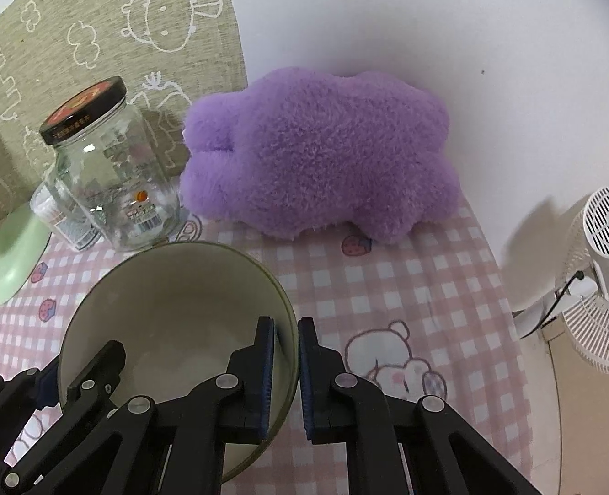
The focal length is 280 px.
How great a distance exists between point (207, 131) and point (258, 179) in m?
0.067

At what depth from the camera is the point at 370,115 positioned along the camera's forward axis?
0.167 m

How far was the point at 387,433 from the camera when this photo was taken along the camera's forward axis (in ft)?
0.187

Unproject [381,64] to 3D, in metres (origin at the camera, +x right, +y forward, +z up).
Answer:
(0.071, 0.203, 0.159)

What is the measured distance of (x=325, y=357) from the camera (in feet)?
0.304

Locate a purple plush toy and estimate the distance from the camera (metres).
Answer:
(322, 152), 0.171 metres

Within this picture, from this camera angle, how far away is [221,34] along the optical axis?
0.174 metres

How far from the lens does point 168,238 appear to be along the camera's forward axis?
0.228m

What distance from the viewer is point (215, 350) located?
14.8 cm

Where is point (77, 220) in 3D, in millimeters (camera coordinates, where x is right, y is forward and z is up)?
(-214, 203, 27)

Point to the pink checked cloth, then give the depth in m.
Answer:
[400,289], 0.195 m

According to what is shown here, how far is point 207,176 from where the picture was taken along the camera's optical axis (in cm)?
19.9

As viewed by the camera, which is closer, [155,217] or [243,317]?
[243,317]

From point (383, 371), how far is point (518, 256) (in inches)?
19.85

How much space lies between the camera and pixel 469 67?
19.4cm

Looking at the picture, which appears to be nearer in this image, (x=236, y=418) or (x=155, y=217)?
(x=236, y=418)

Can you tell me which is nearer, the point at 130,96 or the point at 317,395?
the point at 317,395

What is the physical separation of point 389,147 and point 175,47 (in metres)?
0.194

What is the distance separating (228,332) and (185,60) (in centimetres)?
22.1
